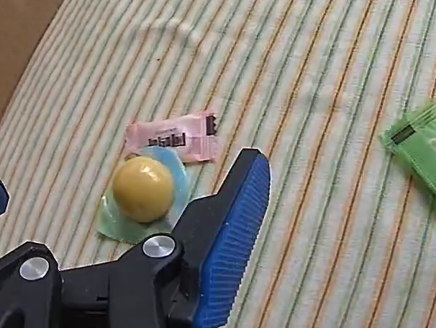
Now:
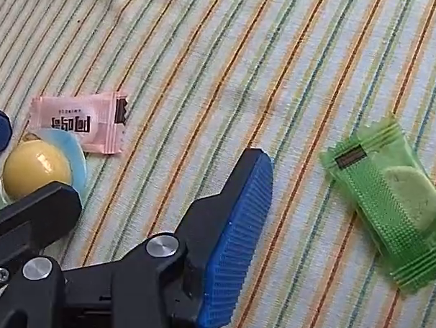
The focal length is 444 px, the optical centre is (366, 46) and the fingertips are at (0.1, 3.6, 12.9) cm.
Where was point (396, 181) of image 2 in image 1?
out of view
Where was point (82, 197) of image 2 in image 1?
[185, 197]
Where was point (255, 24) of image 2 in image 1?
[314, 44]
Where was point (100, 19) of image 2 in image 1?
[178, 54]
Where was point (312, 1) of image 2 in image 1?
[357, 21]
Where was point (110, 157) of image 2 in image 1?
[206, 163]
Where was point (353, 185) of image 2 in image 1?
[407, 154]
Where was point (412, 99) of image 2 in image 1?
out of view
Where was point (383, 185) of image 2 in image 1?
[431, 151]
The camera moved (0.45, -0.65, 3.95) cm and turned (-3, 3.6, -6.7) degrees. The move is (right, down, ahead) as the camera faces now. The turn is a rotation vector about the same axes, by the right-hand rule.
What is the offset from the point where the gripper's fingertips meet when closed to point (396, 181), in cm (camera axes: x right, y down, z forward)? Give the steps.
Same point in image 1: out of view, so can't triangulate
Depth by eye ≈ 11.8 cm
Right of the camera = (x - centre x) * depth / focal length = (396 - 366) * 11.8 / 444 = 0.8 cm
Down from the camera = (y - centre y) * depth / focal length = (181 - 46) * 11.8 / 444 = 3.6 cm
From the fingertips = (right, down, depth) - fingertips = (0.8, 3.6, 11.8) - (0.1, 3.6, 12.9) = (0.7, 0.0, -1.1) cm
Is that point where the fingertips would close? yes
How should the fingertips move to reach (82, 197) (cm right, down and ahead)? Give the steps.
Same point in image 1: (185, 197)
Lens distortion: too large to triangulate
Depth by eye ≈ 11.8 cm
Right of the camera ≈ -9.4 cm
Down from the camera ≈ 5.0 cm
From the fingertips = (right, down, depth) - fingertips = (-9.4, 5.0, 11.8) - (0.1, 3.6, 12.9) = (-9.5, 1.4, -1.1) cm
Is that point where the fingertips would close? no
